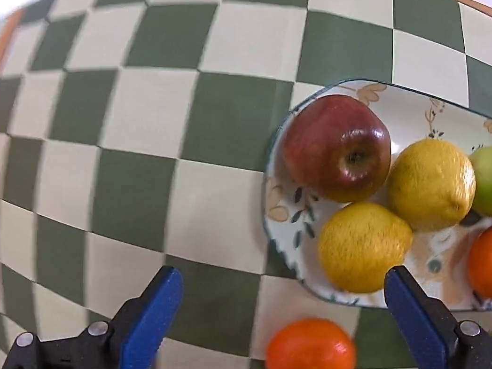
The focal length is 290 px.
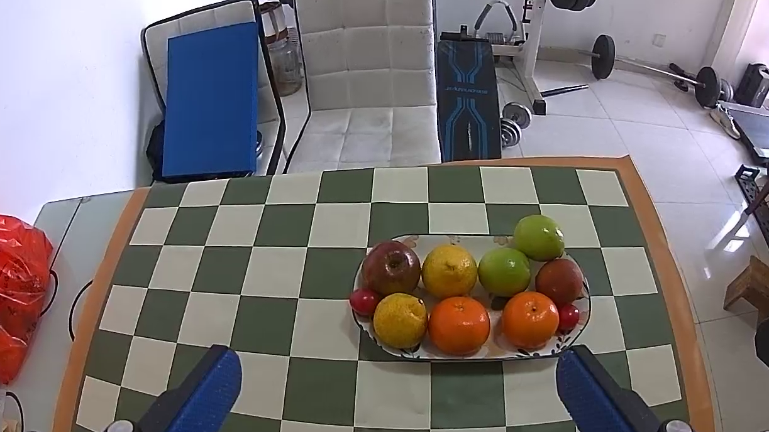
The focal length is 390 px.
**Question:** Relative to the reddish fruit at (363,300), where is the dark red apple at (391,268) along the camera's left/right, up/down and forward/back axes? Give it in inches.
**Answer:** 1.2 in right; 1.3 in up; 0.0 in back

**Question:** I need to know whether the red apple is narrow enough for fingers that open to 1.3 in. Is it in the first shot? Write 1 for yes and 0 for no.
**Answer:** 0

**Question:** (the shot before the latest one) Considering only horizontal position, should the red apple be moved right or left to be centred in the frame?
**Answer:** Left

